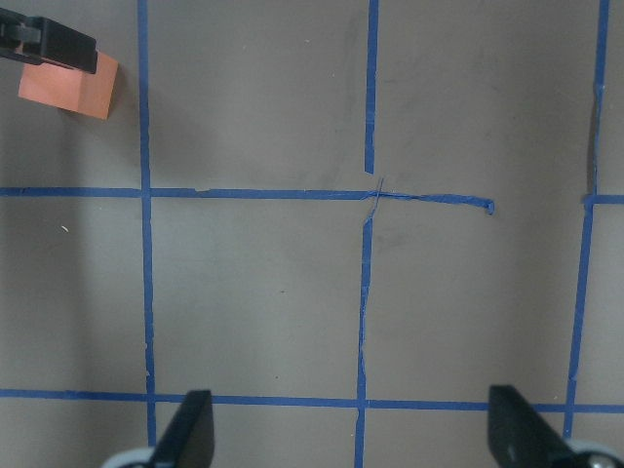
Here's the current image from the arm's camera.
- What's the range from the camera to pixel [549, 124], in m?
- Around 0.478 metres.
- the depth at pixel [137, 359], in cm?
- 52.2 centimetres from the camera.
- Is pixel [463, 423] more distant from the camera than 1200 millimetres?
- No
